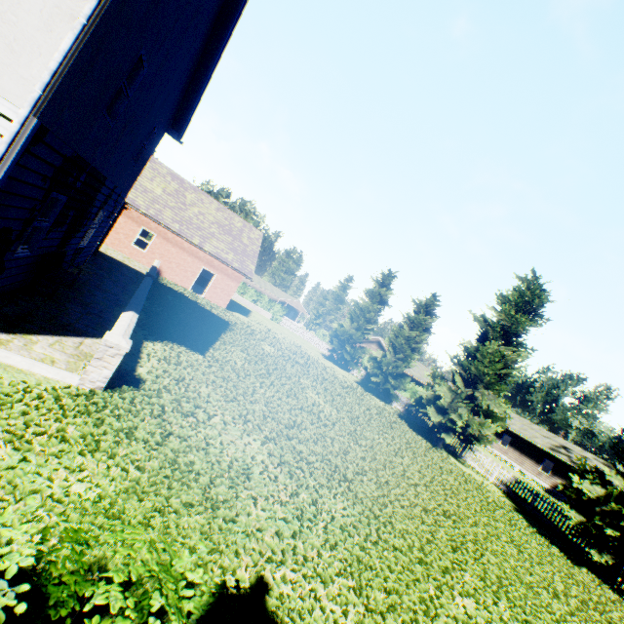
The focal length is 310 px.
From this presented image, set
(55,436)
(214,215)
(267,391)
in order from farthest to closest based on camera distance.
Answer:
(214,215) > (267,391) > (55,436)

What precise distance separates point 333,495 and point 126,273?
15.4 metres

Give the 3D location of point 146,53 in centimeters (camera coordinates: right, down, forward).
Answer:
(-357, -559, 673)

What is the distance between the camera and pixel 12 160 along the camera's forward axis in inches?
176

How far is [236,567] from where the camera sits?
392cm

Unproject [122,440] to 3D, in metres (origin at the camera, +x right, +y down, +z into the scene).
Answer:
(-2.91, 1.97, 4.79)

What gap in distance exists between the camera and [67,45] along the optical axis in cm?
434

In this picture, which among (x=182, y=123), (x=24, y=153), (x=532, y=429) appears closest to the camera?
(x=24, y=153)

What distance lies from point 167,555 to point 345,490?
4907mm

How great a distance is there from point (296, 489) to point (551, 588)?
29.3 ft

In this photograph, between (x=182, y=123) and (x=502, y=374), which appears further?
(x=502, y=374)

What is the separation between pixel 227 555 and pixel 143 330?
25.4 ft

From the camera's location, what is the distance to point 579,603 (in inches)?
363

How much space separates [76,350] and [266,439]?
4.53m

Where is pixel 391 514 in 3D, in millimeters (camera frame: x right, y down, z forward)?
(1919, 4886, 7535)

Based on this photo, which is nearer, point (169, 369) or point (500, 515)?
point (169, 369)

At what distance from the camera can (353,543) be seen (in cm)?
569

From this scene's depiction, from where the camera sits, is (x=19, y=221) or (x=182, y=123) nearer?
(x=19, y=221)

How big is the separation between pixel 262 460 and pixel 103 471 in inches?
127

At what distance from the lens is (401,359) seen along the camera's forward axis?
27609 millimetres

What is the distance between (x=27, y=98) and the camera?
440 centimetres

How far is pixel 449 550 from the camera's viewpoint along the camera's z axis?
763 centimetres

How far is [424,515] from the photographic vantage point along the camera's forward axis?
28.7 feet
